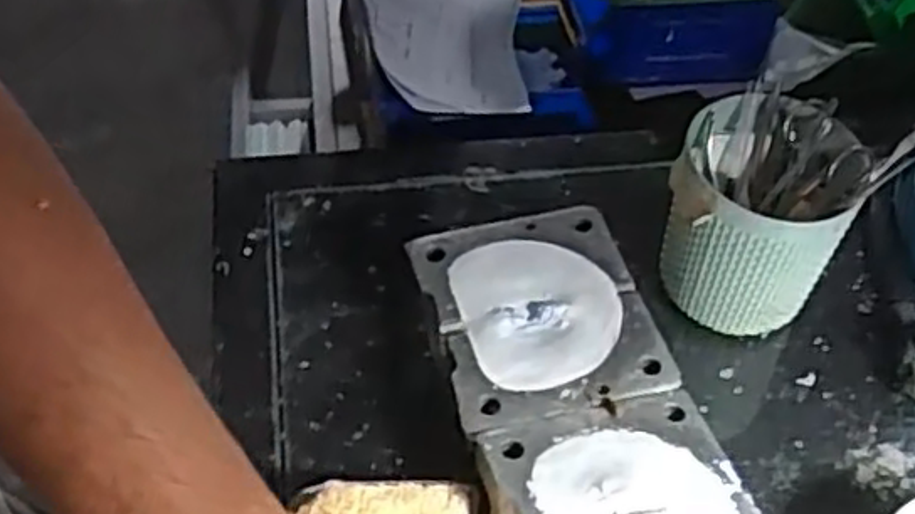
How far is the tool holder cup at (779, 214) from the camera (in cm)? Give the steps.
Endpoints: (805, 101), (710, 331)
Physical size: about 14.1 cm
Size in the image = sqrt((805 - 710)^2 + (331 - 101)^2) = 249 px
Focal length: about 1030 px
Depth = focal length * physical size / size in the image = 1030 * 14.1 / 249 = 58.3 cm
